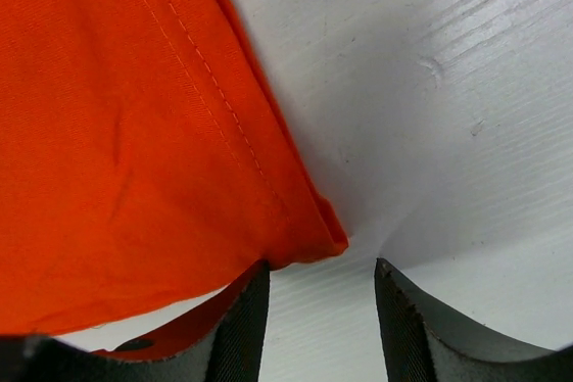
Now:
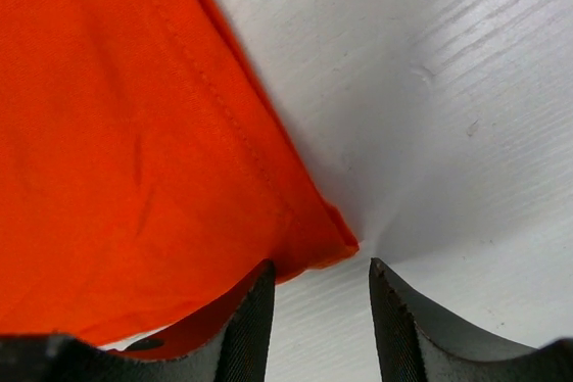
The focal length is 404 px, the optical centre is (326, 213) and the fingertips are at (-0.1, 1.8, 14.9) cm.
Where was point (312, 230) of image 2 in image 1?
[301, 224]
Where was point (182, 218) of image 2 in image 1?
[162, 202]
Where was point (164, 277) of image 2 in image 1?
[140, 264]
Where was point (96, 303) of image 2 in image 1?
[61, 289]
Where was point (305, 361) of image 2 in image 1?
[283, 354]
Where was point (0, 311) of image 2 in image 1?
out of view
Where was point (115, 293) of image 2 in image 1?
[84, 279]
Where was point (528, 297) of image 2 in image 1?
[512, 300]
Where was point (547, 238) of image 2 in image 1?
[538, 243]
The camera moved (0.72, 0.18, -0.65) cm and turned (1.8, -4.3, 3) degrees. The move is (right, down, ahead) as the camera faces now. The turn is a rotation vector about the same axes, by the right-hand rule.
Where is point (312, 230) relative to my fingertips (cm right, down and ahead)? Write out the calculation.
Same point in image 1: (301, 224)
Lens distortion: small
Without the rotation = (301, 224) rotated by (-1.8, 4.3, -3) degrees = (332, 237)
Parallax in x = 332 - 312 = 20 px
Pixels from centre = 332 - 326 = 6 px
Depth = (focal length × move right - pixels from centre × move ahead) / parallax = (404 × 0.72 - 6 × (-0.65)) / 20 = (290.88 - (-3.9)) / 20 = 294.78 / 20 = 14.7 cm
Right of the camera = (x - centre x) × depth / focal length = (312 - 326) × 14.7 / 404 = -0.5 cm
Down from the camera = (y - centre y) × depth / focal length = (230 - 213) × 14.7 / 404 = 0.6 cm
Offset = (right, down, depth) - fingertips = (-0.5, 0.6, 14.7) - (-0.1, 1.8, 14.9) = (-0.4, -1.2, -0.2) cm
Is that point where the fingertips would close? maybe
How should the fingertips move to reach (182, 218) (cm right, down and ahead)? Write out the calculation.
Same point in image 1: (162, 202)
Lens distortion: small
Without the rotation = (162, 202) rotated by (-1.8, 4.3, -3) degrees = (196, 222)
Parallax in x = 196 - 182 = 14 px
Pixels from centre = 196 - 326 = -130 px
Depth = (focal length × move right - pixels from centre × move ahead) / parallax = (404 × 0.72 - (-130) × (-0.65)) / 14 = (290.88 - 84.5) / 14 = 206.38 / 14 = 14.7 cm
Right of the camera = (x - centre x) × depth / focal length = (182 - 326) × 14.7 / 404 = -5.2 cm
Down from the camera = (y - centre y) × depth / focal length = (218 - 213) × 14.7 / 404 = 0.2 cm
Offset = (right, down, depth) - fingertips = (-5.2, 0.2, 14.7) - (-0.1, 1.8, 14.9) = (-5.1, -1.6, -0.2) cm
Is that point where the fingertips would close? no
